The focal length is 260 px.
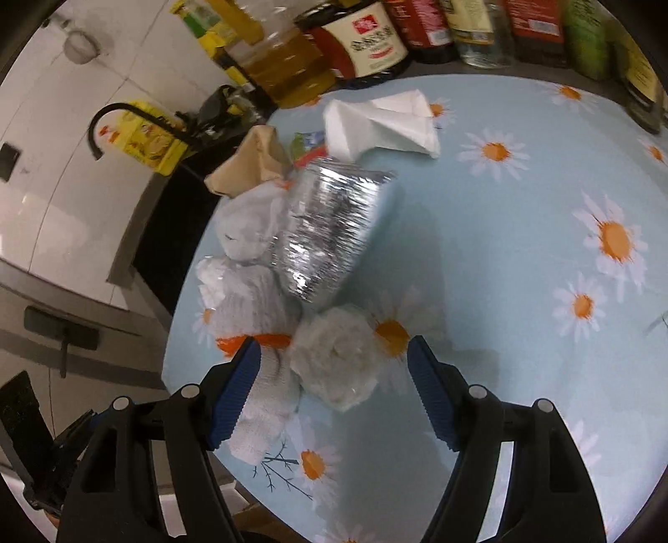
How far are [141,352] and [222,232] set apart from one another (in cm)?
76.3

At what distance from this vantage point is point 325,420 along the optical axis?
14.2 cm

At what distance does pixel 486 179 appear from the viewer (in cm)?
13.6

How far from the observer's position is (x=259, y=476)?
150mm

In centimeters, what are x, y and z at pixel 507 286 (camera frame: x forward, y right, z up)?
(11.4, 9.4, -0.5)

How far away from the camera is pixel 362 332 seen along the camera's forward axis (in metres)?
0.116

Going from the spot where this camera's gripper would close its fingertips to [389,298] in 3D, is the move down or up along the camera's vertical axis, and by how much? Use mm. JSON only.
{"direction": "up", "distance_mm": 24}

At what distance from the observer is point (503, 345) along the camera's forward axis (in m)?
0.106

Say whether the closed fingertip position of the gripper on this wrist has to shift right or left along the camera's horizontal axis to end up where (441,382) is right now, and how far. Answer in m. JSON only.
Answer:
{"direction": "right", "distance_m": 0.036}

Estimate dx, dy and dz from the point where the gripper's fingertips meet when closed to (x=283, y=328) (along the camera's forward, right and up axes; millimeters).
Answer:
(17, -29, 7)

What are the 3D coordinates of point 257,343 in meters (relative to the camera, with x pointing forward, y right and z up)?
(0.110, -0.033, -0.030)

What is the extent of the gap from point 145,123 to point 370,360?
2.415 ft

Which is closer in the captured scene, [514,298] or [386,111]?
[514,298]

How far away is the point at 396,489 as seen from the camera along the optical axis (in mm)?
104

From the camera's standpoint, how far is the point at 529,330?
0.329 ft

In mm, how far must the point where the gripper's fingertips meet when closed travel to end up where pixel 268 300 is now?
46

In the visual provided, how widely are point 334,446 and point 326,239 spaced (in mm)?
122

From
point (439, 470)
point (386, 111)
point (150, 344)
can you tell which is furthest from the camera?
point (150, 344)

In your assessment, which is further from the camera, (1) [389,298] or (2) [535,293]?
(1) [389,298]

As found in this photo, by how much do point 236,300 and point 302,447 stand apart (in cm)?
10.5

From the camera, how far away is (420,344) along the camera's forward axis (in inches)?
3.85

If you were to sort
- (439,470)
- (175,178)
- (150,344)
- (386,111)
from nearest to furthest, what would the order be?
(439,470)
(386,111)
(150,344)
(175,178)

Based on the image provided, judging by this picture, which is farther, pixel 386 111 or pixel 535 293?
pixel 386 111

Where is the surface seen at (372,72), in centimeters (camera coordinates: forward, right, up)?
(21.0, 4.4, 22.1)

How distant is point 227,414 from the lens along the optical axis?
73 mm

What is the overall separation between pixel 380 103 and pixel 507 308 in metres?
0.172

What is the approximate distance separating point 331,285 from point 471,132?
15.7 centimetres
